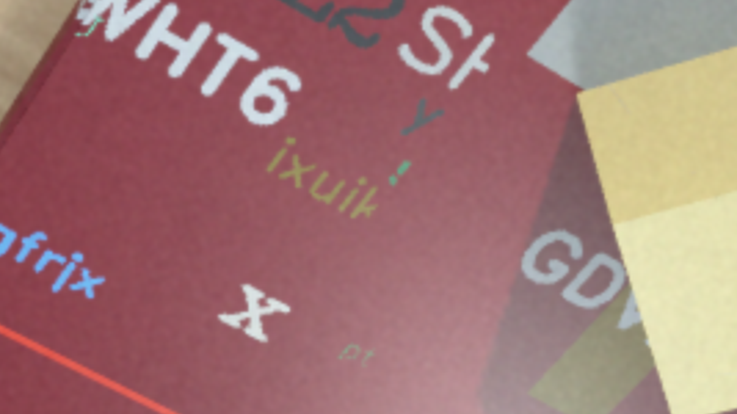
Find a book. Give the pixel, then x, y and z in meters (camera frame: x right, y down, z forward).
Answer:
(409, 28), at (0.005, -0.022, 0.186)

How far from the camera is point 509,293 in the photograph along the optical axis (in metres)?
0.208

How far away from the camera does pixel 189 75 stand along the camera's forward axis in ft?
0.621

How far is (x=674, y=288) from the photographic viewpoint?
0.562ft

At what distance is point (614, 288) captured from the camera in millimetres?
208

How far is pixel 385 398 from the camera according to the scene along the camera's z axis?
0.218 meters
